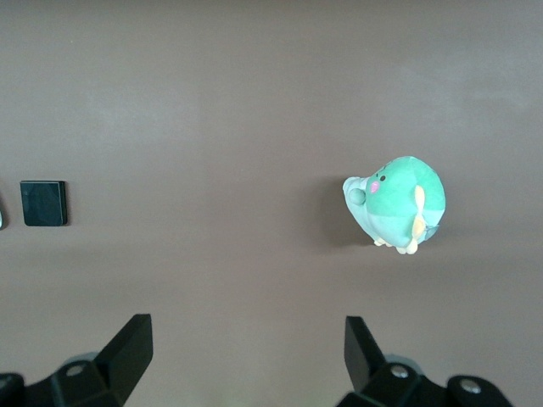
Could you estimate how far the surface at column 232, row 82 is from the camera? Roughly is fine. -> Approximately 23 inches.
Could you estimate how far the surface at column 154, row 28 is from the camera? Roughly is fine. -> Approximately 22 inches.
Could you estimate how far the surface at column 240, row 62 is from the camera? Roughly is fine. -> Approximately 22 inches.
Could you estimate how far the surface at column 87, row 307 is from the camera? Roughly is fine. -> Approximately 25 inches.
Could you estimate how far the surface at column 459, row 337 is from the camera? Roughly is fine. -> Approximately 25 inches.
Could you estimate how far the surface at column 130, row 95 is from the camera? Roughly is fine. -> Approximately 23 inches.
